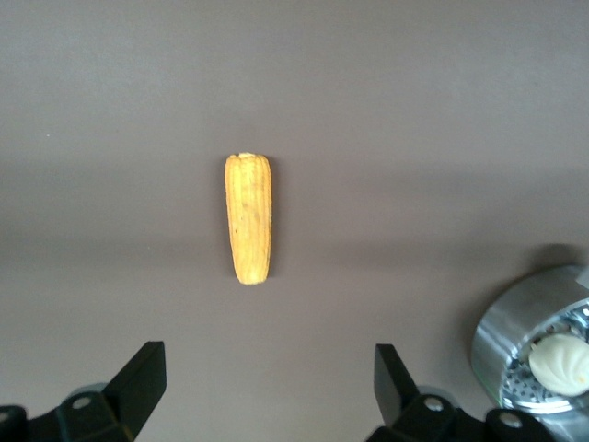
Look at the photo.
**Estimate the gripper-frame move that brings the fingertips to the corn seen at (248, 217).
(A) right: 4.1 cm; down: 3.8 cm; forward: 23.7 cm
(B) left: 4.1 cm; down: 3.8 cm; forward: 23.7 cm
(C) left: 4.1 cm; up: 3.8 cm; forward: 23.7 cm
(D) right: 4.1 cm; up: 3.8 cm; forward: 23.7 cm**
C

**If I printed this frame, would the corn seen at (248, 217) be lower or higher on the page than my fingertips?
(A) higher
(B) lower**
A

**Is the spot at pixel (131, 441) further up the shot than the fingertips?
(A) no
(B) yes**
A

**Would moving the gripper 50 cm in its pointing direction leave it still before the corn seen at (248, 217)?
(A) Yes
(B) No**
B

